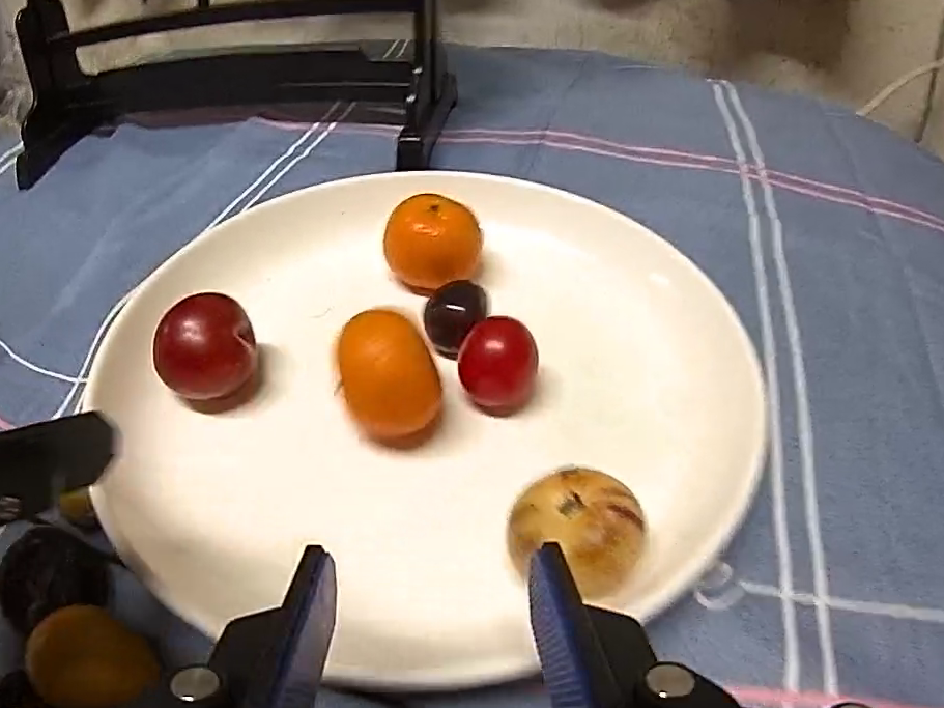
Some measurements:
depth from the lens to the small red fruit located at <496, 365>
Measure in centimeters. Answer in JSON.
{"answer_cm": 22.2}
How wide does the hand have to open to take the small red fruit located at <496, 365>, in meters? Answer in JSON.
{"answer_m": 0.029}
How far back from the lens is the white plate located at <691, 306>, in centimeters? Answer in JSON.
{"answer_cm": 24.9}
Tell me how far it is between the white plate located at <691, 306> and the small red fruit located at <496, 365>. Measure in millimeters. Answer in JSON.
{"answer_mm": 94}
